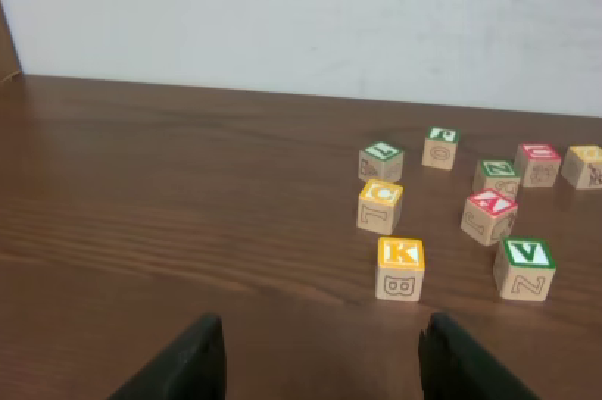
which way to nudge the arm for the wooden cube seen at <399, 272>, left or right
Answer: I'd say right.
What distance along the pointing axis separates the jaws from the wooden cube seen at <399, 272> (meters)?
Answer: I'd say 0.179 m.
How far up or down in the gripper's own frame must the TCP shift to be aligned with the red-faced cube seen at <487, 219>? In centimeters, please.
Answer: The gripper should go 12.0 cm down.
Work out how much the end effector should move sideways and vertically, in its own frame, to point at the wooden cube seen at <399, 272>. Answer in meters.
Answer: Move the gripper 0.052 m to the right and 0.123 m down.
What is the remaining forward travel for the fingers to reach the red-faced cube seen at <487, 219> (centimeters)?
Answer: 23.8 cm more.
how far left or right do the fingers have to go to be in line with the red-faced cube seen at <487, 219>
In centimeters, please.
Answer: 12.7 cm to the right, more or less.
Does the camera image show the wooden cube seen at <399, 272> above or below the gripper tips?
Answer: In the camera image, the wooden cube seen at <399, 272> is above the gripper tips.
